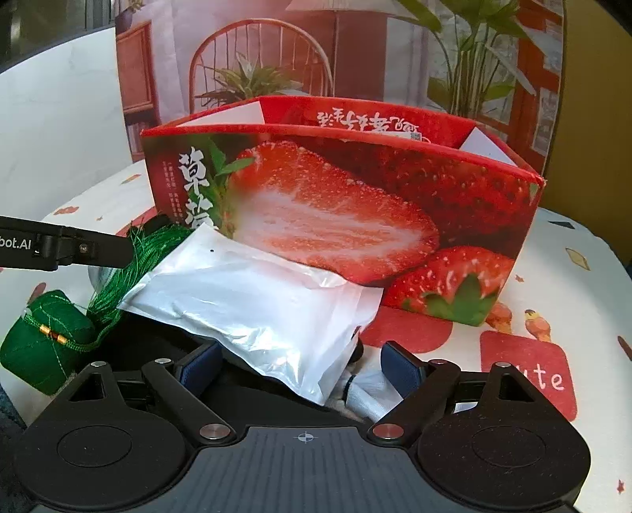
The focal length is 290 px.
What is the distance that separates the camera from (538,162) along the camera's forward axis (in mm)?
478

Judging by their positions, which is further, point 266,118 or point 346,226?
point 266,118

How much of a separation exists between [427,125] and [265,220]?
0.269 meters

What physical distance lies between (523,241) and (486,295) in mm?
53

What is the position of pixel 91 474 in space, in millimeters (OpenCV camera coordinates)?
(-40, 38, 35)

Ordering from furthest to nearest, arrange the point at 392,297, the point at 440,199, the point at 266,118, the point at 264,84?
the point at 264,84
the point at 266,118
the point at 392,297
the point at 440,199

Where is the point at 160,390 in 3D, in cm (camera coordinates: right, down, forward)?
(-4.0, 3.2, 7.0)

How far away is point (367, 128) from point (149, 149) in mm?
279

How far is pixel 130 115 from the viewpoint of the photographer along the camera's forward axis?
804 millimetres

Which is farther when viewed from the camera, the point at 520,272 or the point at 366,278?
the point at 520,272

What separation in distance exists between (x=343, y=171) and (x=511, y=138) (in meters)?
0.581

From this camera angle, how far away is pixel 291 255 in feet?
0.765

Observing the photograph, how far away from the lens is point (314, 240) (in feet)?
0.714

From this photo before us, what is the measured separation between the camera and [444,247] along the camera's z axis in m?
0.183

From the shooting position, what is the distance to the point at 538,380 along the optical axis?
0.167 m

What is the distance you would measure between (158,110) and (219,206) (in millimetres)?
825

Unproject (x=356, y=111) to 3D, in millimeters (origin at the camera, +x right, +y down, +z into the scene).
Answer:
(71, -222, 351)

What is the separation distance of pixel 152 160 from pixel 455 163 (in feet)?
0.788

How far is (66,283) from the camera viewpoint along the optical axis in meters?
0.253

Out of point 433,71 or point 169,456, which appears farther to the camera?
point 433,71

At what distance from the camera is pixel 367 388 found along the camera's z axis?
0.167 m

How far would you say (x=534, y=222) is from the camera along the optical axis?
0.377m

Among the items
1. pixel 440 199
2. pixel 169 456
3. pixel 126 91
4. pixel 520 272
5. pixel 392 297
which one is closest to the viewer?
pixel 169 456
